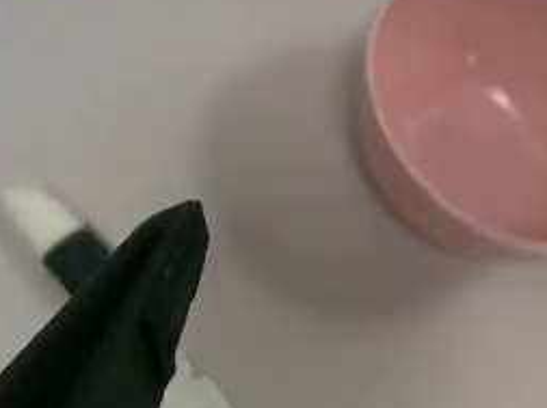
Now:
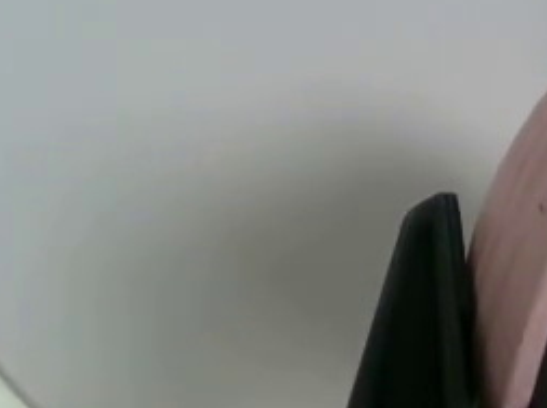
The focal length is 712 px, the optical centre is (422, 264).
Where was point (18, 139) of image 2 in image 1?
[176, 98]
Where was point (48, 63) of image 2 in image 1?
[205, 28]
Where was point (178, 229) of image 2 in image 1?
[312, 192]
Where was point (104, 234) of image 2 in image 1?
[247, 191]
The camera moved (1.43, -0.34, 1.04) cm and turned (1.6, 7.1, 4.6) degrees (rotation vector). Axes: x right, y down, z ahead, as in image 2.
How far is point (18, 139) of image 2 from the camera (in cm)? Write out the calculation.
In image 1: (176, 98)
Lens distortion: small
Without the rotation = (176, 98) rotated by (-1.6, -7.1, -4.6) degrees = (62, 135)
Parallax in x = 62 - 18 = 44 px
Pixels from centre = 62 - 422 = -360 px
Depth = (focal length * move right - pixels from centre * move ahead) / parallax = (712 * 1.43 - (-360) * 1.04) / 44 = (1018.16 - (-374.4)) / 44 = 1392.56 / 44 = 31.6 cm
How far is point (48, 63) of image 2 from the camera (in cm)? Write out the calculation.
In image 1: (205, 28)
Lens distortion: small
Without the rotation = (205, 28) rotated by (-1.6, -7.1, -4.6) degrees = (88, 61)
Parallax in x = 88 - 48 = 40 px
Pixels from centre = 88 - 422 = -334 px
Depth = (focal length * move right - pixels from centre * move ahead) / parallax = (712 * 1.43 - (-334) * 1.04) / 40 = (1018.16 - (-347.36)) / 40 = 1365.52 / 40 = 34.1 cm
